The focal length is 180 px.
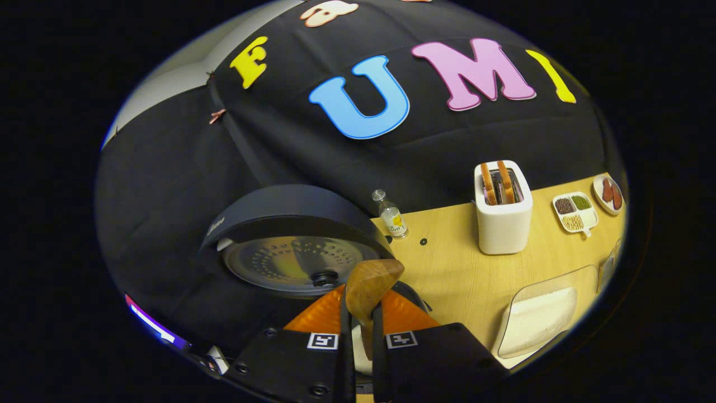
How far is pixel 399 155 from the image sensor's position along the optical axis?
0.589 meters

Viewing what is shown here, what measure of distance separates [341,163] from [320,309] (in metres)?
0.626

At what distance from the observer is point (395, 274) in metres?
0.094

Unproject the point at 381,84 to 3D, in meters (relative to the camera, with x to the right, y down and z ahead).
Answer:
(0.067, -0.426, 0.433)

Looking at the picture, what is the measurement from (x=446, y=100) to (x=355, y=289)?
0.583m

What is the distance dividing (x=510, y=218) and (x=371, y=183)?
51.7 centimetres

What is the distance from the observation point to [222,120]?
1.766 ft

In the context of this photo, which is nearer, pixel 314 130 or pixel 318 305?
pixel 318 305

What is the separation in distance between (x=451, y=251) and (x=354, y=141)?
1.681 feet

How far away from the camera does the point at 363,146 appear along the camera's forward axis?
0.606 meters

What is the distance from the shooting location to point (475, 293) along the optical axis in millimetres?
301

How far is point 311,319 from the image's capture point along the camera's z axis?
0.078 m

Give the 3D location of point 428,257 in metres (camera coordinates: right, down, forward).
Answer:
(0.196, 0.167, 0.466)

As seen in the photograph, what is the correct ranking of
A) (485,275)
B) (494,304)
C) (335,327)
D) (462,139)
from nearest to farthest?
(335,327)
(494,304)
(485,275)
(462,139)

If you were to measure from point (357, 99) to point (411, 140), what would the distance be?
0.787 feet

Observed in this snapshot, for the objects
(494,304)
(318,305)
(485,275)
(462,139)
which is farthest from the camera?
(462,139)

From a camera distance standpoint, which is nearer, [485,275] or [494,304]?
[494,304]

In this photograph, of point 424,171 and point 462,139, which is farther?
point 424,171

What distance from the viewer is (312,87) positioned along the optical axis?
491mm

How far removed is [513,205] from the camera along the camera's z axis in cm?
25.1

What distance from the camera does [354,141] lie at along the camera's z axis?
1.974ft

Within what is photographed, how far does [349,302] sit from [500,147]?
0.652 metres

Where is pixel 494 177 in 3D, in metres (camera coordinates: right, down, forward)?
(0.315, -0.074, 0.328)
